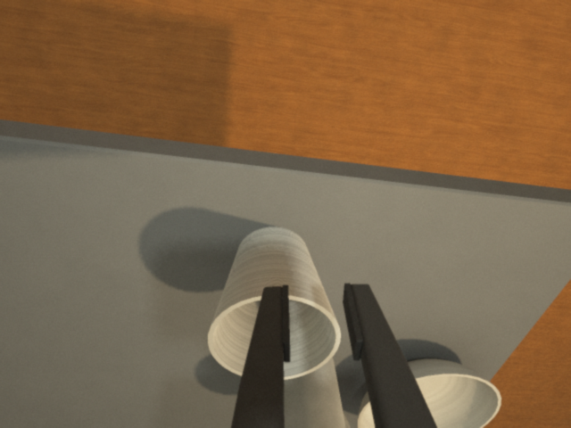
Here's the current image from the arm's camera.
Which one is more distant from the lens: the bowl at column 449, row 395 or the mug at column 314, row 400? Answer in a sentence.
Comparing how far the bowl at column 449, row 395 and the mug at column 314, row 400 are from the camera, the farther is the bowl.
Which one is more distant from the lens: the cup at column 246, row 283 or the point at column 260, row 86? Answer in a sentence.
Comparing how far the cup at column 246, row 283 and the point at column 260, row 86 are from the camera, the farther is the point at column 260, row 86.
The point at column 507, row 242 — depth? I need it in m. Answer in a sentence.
From the lens, the point at column 507, row 242 is about 0.29 meters away.
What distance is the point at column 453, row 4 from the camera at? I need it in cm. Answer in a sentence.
From the viewpoint of this photo, the point at column 453, row 4 is 93 centimeters away.
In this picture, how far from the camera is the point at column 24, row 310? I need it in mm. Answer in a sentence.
Seen from the camera, the point at column 24, row 310 lies at a depth of 304 millimeters.
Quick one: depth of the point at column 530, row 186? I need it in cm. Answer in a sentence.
The point at column 530, row 186 is at a depth of 29 centimeters.
